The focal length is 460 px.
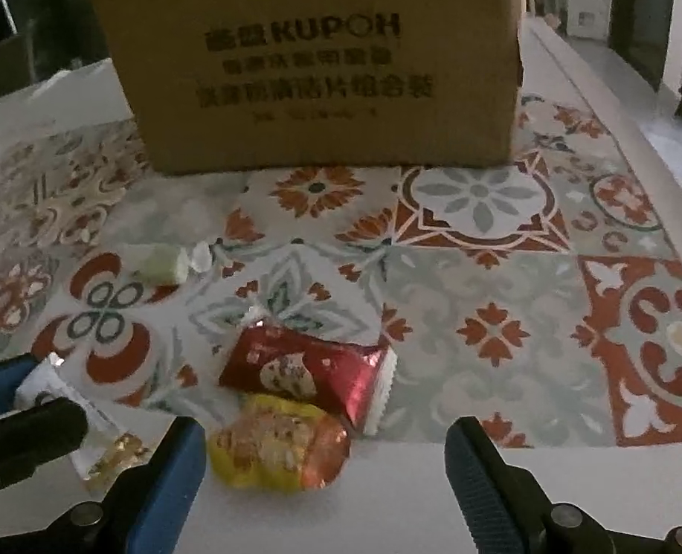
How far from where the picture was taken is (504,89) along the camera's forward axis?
21.4 cm

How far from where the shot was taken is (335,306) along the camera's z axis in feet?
0.64

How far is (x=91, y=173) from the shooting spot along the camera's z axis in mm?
326

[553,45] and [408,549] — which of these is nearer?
[408,549]

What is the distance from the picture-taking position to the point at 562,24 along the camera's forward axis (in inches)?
107.33

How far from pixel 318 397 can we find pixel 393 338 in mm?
45

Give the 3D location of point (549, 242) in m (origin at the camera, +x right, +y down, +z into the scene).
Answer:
(0.102, -0.018, 0.208)

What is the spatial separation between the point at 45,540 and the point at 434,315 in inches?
6.22

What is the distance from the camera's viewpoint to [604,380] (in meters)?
0.15

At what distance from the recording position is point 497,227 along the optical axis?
219 millimetres

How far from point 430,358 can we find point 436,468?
4.4 centimetres

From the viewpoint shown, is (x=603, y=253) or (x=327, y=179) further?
(x=327, y=179)

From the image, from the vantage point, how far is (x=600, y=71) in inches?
88.03

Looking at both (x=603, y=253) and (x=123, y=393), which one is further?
(x=603, y=253)

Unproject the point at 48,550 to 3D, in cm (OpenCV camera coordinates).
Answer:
(-5.0, 4.7, 5.7)

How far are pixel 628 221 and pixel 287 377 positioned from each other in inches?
7.73

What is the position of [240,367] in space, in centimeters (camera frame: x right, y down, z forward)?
(-3.6, 3.2, 15.9)

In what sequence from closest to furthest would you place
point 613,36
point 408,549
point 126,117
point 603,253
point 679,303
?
1. point 408,549
2. point 679,303
3. point 603,253
4. point 126,117
5. point 613,36

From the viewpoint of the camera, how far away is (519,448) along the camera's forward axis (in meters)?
0.14

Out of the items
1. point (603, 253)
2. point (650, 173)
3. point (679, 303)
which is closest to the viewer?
point (679, 303)

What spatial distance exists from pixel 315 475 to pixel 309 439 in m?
0.01

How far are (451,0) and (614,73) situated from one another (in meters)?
2.82

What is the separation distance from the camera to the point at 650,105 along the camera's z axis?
1.90 m
